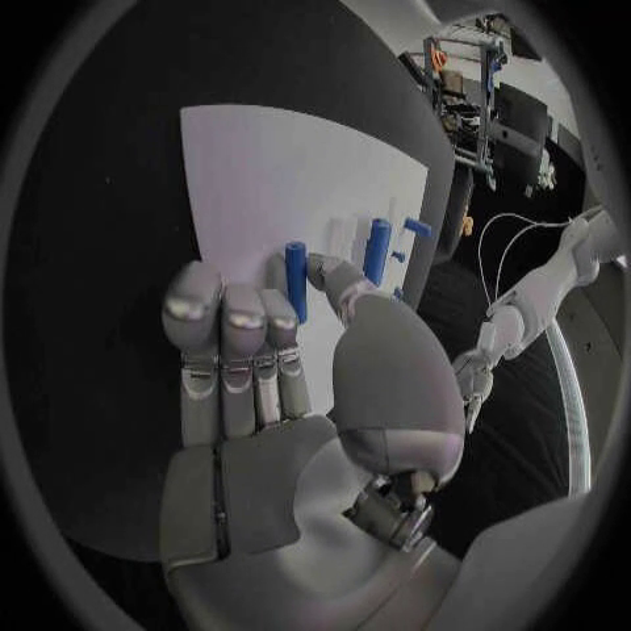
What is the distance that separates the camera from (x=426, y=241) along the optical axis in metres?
0.43

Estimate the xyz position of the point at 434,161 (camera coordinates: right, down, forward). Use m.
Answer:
(0.273, -0.270, 0.275)

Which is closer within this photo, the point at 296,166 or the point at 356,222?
the point at 296,166

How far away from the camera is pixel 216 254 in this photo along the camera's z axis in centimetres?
9.8

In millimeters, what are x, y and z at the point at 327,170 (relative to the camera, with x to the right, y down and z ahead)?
(15, -94, 125)

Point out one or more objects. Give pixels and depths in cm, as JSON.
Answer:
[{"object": "long cylinder", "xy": [379, 251], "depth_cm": 17.0}, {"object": "short blue peg", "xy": [295, 279], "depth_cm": 13.2}]

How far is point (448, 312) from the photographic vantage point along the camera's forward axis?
141.3 cm

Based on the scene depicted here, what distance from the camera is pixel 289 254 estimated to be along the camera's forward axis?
0.396 ft

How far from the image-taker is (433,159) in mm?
268

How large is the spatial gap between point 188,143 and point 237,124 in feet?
0.09

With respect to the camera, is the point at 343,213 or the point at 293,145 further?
the point at 343,213

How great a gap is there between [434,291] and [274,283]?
81.47 inches

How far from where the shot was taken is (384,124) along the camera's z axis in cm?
14.1

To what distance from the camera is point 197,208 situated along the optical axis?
0.08 m

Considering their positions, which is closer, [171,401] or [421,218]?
[171,401]

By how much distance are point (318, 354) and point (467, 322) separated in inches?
73.07

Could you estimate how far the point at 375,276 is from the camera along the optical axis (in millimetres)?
185

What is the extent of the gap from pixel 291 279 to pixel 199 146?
9.4 centimetres
